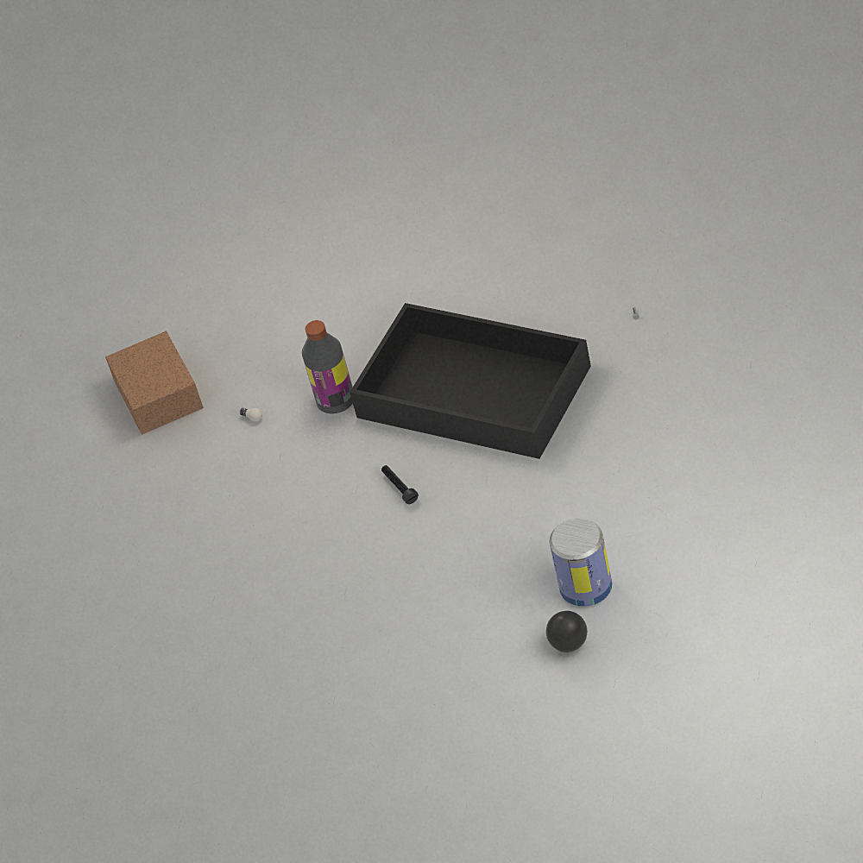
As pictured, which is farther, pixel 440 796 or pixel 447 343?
pixel 447 343

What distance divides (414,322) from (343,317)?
0.135 meters

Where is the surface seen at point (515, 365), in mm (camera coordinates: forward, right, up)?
(4115, 127, 100)

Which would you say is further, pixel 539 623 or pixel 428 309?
pixel 428 309

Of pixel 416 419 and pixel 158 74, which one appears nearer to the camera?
pixel 416 419

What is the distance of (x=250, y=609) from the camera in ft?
12.720

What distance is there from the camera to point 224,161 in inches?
179.85

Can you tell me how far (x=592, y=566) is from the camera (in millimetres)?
3713

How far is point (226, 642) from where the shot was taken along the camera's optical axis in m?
3.843

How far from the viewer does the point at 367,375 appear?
408.7 centimetres

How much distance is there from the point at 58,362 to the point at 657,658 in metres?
1.163

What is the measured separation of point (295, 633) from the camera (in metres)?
3.833

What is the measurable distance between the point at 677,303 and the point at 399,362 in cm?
43.4

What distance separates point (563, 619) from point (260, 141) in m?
1.255

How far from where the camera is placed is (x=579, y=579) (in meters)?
3.726

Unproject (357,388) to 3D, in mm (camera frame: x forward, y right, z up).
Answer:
(4067, -110, 64)

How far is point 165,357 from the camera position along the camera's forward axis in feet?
13.723
